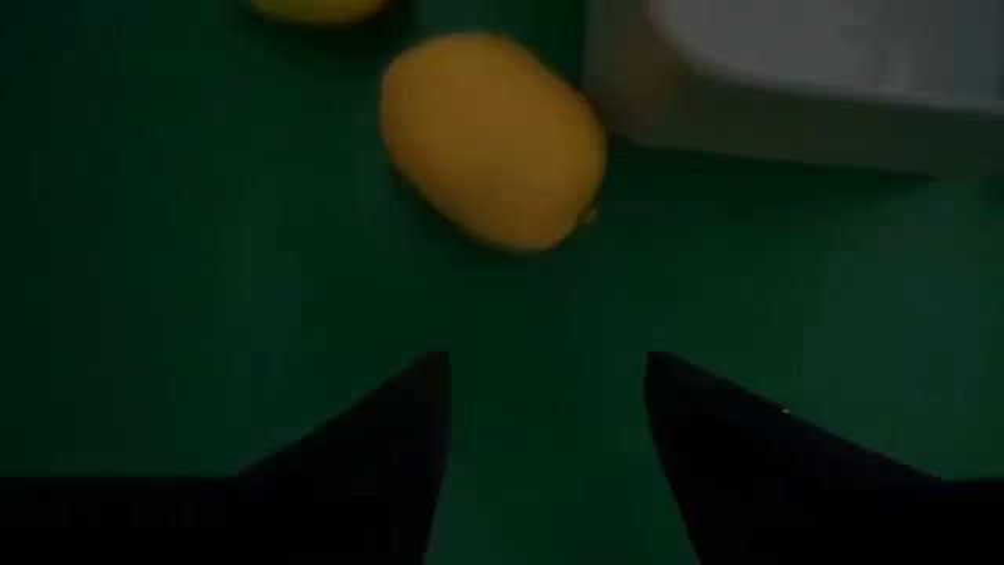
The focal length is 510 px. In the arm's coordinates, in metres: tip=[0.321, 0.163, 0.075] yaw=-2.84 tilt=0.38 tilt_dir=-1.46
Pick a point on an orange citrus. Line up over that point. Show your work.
Orange citrus: at (494, 145)
Where the gripper would land: (520, 340)
Offset right in the picture ≈ -0.012 m
Offset up in the picture ≈ 0.059 m
Picture right, in the arm's axes = (cos(yaw), sin(yaw)) = (cos(-2.84), sin(-2.84)) = (-0.955, -0.297)
Picture up, in the arm's axes = (-sin(yaw), cos(yaw)) = (0.297, -0.955)
Move = offset right × picture right + offset up × picture up = -0.012 × (-0.955, -0.297) + 0.059 × (0.297, -0.955) = (0.029, -0.053) m
New position = tip + move = (0.321, 0.163) + (0.029, -0.053) = (0.350, 0.110) m
Distance to move = √(0.029² + (-0.053)²) = 0.060 m
Lined up already (within 0.02 m)? 0.060 ≥ 0.02, so no
